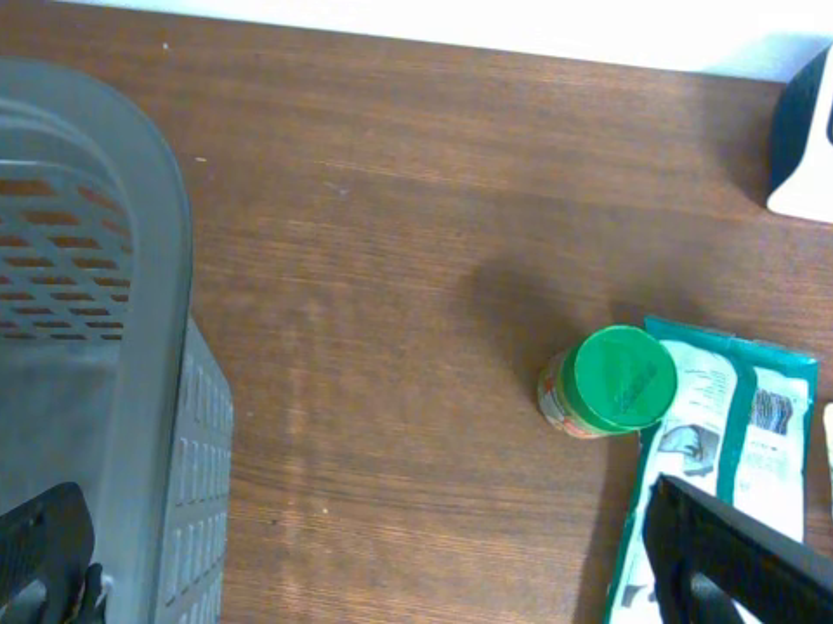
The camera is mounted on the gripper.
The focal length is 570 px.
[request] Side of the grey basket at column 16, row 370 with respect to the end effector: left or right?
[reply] left
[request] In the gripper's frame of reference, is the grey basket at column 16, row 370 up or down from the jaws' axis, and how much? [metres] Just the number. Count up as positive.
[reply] -0.148
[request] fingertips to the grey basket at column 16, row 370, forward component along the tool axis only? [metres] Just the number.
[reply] 0.283
